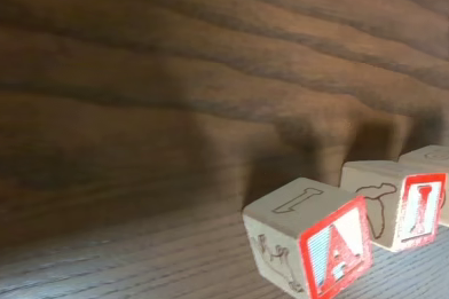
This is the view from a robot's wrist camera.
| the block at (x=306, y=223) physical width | 4.3 centimetres |
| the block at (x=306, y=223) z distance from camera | 11.1 centimetres |
